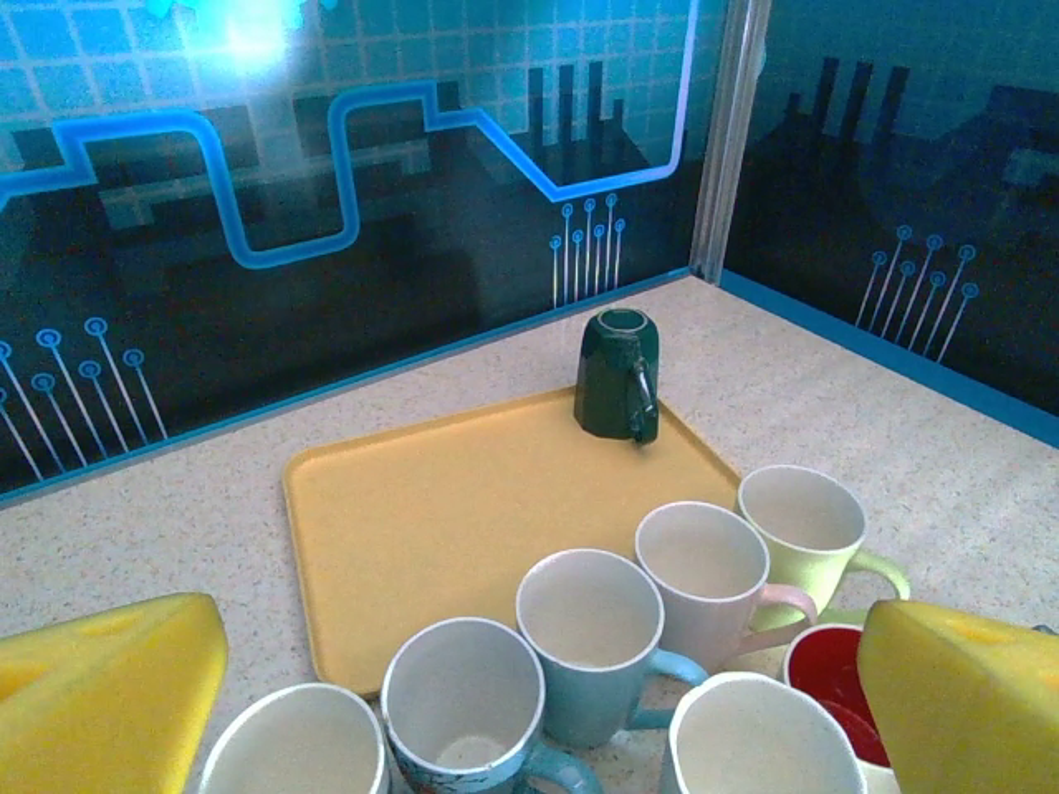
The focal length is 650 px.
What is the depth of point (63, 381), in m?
0.581
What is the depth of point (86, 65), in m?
0.489
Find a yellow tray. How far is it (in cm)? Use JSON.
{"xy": [421, 521], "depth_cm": 54.7}
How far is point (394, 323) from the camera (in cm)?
75.9
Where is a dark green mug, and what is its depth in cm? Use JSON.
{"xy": [616, 404], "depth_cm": 61.7}
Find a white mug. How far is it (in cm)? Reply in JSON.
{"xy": [748, 735], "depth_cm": 32.1}
